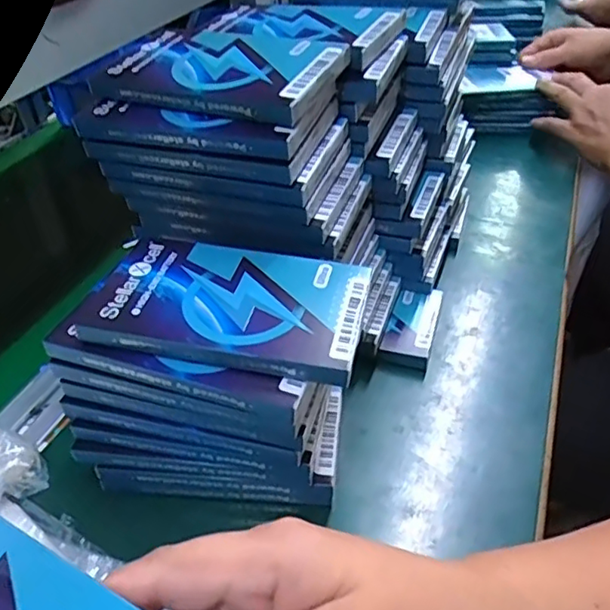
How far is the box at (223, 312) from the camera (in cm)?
30.5
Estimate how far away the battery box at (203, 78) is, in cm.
35.0
